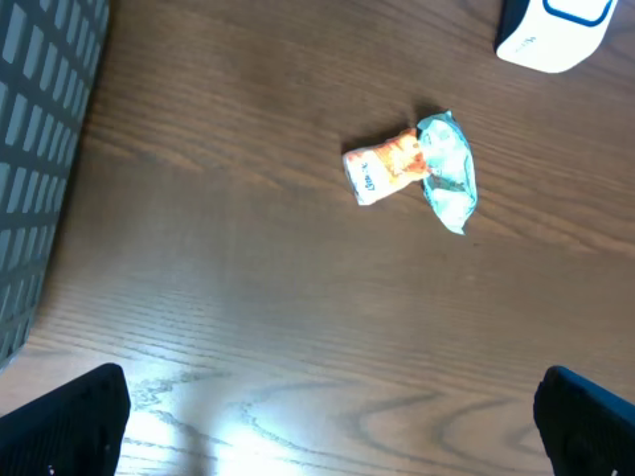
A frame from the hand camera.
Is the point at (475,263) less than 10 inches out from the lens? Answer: Nope.
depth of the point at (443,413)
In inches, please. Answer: 17.8
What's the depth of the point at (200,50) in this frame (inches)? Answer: 15.7
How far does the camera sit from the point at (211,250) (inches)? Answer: 15.9
